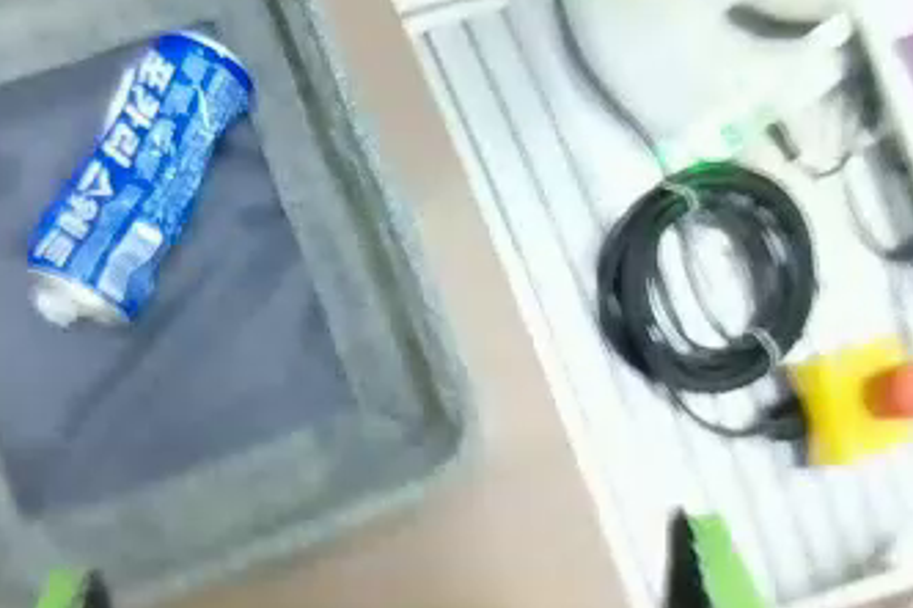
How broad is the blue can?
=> Around 5 cm, I'd say.
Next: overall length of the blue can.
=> It measures roughly 14 cm.
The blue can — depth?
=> Around 42 cm.
